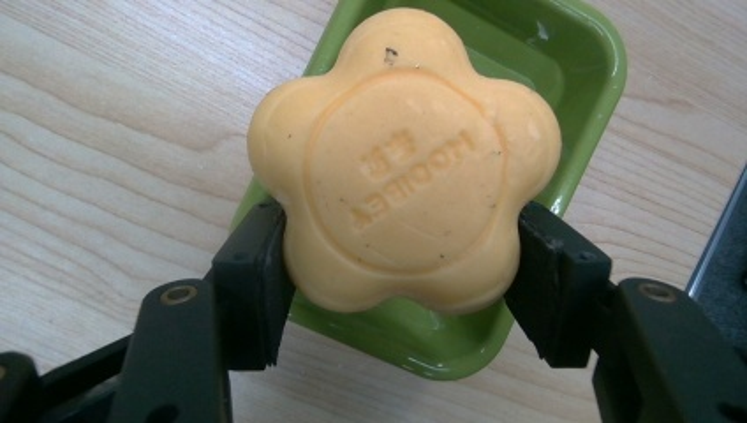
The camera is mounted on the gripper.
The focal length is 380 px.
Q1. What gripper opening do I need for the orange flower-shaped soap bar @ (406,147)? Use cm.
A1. ~6.0 cm.

